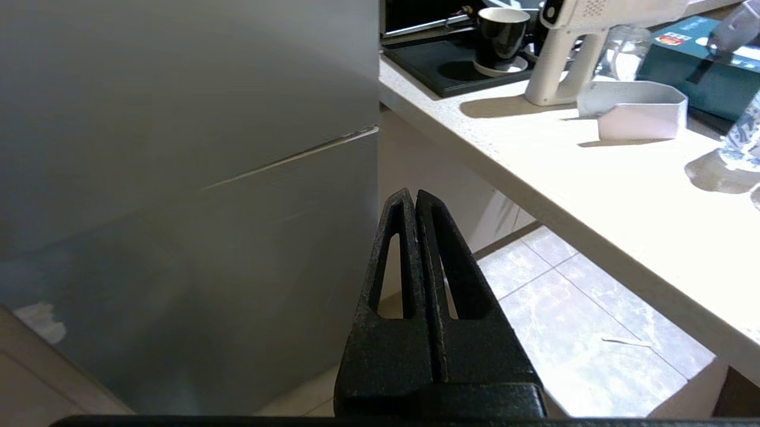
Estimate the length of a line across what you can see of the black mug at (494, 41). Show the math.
Real size ≈ 8.0 cm
Edges: (478, 40), (522, 44)
Size in pixels = √((522 − 478)² + (44 − 40)²) = 44 px
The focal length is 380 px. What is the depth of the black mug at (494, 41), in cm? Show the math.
Distance from the camera = focal length × real size ÷ size in pixels = 380 × 8.0 ÷ 44 = 69.1 cm
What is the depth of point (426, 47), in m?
0.848
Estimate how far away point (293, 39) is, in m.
0.534
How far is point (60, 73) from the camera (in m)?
0.418
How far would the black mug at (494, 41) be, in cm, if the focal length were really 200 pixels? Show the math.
Distance from the camera = focal length × real size ÷ size in pixels = 200 × 8.0 ÷ 44 = 36.4 cm
